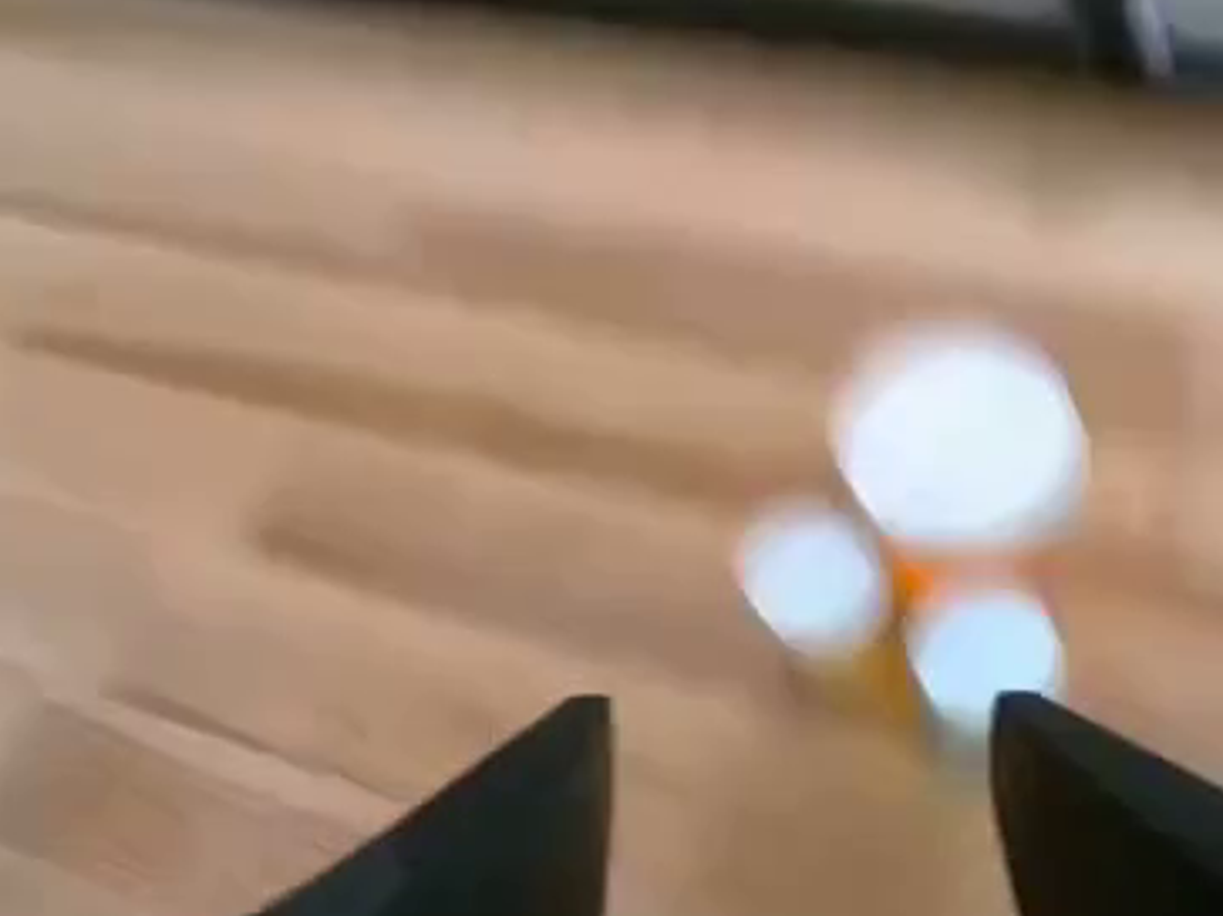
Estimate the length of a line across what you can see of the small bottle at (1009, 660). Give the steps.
Actual size ~ 2.8 cm
Edge pixels: (922, 690), (1059, 644)
Apparent size = sqrt((1059 - 922)**2 + (690 - 644)**2) = 145 px
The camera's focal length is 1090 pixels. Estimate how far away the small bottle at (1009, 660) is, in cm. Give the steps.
Distance from the camera = focal length * actual size / apparent size = 1090 * 2.8 / 145 = 21.0 cm
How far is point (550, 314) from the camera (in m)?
0.303
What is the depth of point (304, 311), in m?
0.318
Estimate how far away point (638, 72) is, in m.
0.324
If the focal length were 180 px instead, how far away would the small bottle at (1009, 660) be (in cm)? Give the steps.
Distance from the camera = focal length * actual size / apparent size = 180 * 2.8 / 145 = 3.5 cm
